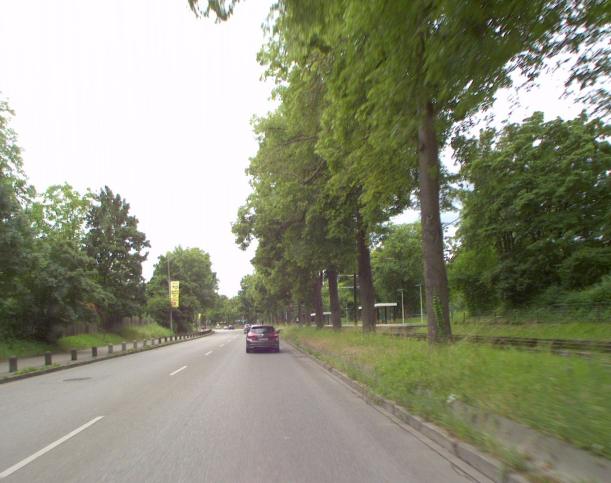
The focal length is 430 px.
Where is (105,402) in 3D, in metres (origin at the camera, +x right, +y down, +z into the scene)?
(-3.96, 3.09, 7.74)

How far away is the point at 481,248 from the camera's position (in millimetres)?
36475

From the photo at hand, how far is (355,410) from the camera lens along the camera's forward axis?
7.28 metres

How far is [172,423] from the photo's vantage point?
6.09 metres

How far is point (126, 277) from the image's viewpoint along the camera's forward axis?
3909 cm

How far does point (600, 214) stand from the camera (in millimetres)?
31568

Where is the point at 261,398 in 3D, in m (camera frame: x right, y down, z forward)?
(-0.89, 3.10, 8.30)

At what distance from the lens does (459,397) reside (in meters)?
6.08

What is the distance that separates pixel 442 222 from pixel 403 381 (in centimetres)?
732

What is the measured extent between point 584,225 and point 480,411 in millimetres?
29112

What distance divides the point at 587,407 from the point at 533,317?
29255 mm

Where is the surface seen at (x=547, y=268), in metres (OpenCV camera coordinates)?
(15.84, 2.04, 31.33)

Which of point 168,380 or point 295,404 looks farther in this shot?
point 168,380

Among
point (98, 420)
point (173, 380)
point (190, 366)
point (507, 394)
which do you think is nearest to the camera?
point (507, 394)

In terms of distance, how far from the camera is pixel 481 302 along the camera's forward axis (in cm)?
3942

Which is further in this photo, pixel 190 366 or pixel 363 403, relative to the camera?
pixel 190 366

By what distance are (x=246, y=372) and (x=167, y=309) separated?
47.7m

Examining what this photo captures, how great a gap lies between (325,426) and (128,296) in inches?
1489

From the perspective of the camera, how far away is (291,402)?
314 inches

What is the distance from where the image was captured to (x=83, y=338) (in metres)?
29.4

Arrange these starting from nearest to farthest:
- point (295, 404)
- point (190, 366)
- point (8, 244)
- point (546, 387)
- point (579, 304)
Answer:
point (546, 387) → point (295, 404) → point (190, 366) → point (8, 244) → point (579, 304)

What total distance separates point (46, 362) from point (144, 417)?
14.1 m

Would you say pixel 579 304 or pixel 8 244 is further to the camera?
pixel 579 304
